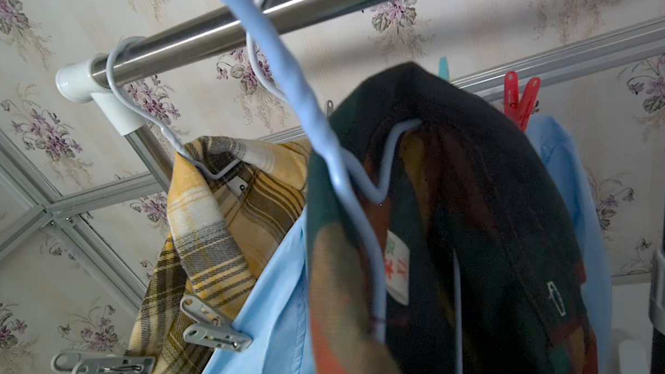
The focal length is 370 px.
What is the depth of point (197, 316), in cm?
26.3
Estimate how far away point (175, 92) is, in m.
0.623
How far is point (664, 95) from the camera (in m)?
0.499
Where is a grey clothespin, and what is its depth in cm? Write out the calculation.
Pixel: (210, 332)
Opposite edges: (182, 312), (240, 351)
Apparent size = sqrt((240 - 182)^2 + (351 - 312)^2) = 70 px
Real size: about 5.3 cm
Depth = focal length * real size / apparent size = 370 * 5.3 / 70 = 28.0 cm
